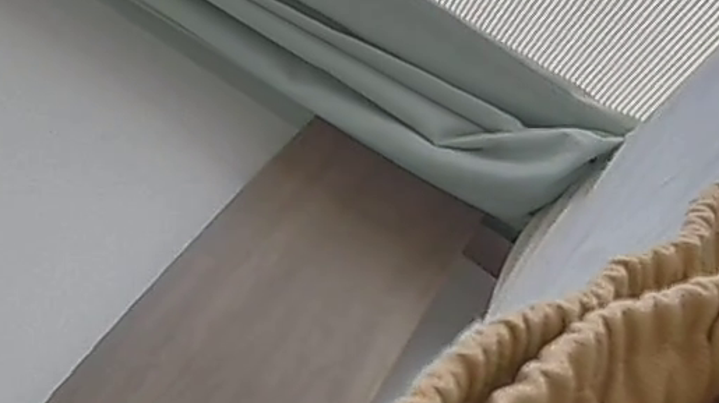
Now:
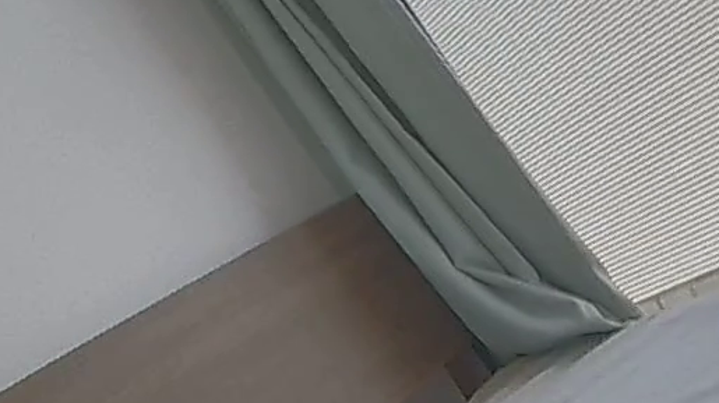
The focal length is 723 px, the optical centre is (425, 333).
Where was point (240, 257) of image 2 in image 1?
[219, 215]
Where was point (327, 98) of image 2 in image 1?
[248, 32]
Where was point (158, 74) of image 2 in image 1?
[78, 78]
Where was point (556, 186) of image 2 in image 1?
[506, 26]
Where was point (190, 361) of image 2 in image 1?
[204, 331]
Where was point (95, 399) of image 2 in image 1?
[121, 400]
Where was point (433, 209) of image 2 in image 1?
[393, 97]
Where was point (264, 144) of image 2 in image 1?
[207, 104]
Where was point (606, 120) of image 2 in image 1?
out of view
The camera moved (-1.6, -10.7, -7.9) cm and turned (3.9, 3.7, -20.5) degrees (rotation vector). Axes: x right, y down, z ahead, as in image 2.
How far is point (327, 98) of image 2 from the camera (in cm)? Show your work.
Same point in image 1: (248, 32)
Lens distortion: too large to triangulate
Depth by eye ~ 134.7 cm
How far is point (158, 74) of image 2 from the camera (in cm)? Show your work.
Same point in image 1: (78, 78)
Lens distortion: too large to triangulate
Depth by eye ~ 134.2 cm
